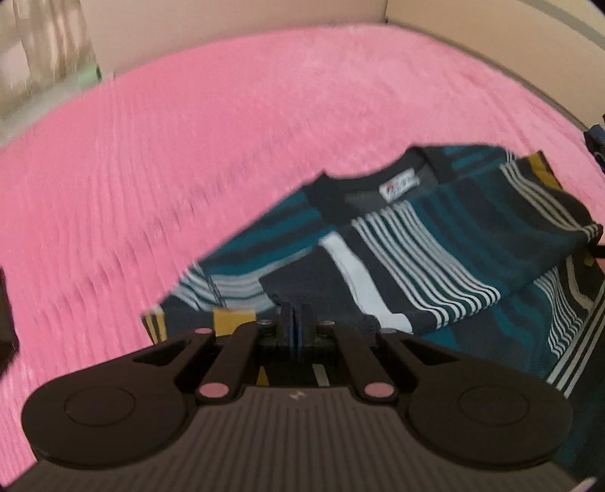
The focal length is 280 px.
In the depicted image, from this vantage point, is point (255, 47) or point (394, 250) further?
point (255, 47)

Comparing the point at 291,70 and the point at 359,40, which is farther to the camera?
the point at 359,40

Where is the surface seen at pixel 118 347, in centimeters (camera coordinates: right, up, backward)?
(-14.9, -8.0, -18.5)

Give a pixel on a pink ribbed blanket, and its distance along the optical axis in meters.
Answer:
[227, 151], 0.320 meters

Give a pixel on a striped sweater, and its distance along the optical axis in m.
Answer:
(416,242), 0.223 m

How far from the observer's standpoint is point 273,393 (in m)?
0.061

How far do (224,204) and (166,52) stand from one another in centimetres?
75.6

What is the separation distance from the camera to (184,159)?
0.318 m

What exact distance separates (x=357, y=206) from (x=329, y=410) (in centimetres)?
21.4

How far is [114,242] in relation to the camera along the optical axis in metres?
0.247

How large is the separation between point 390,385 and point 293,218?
0.637ft

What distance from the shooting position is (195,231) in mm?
251

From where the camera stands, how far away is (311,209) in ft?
0.819

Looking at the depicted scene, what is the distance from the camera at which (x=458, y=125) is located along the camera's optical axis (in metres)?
0.367

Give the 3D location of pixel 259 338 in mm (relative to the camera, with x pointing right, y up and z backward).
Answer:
(-16, -33, -101)

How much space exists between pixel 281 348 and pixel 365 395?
0.047 m

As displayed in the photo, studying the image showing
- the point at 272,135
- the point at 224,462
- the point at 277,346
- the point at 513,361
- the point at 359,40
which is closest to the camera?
the point at 224,462

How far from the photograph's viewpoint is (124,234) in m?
0.253

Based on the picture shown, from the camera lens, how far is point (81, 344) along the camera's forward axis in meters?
0.184
